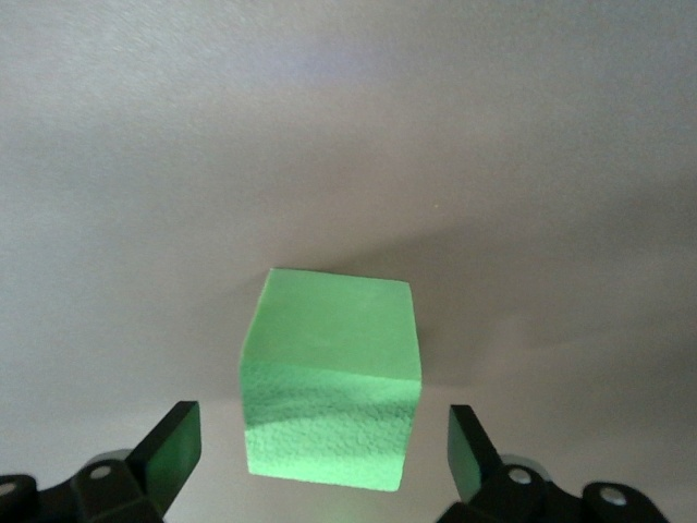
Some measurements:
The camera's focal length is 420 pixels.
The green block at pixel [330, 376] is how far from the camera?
Around 12.9 centimetres

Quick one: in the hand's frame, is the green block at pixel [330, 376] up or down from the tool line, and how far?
Up 3.2 centimetres

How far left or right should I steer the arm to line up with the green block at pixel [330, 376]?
Right 0.4 centimetres

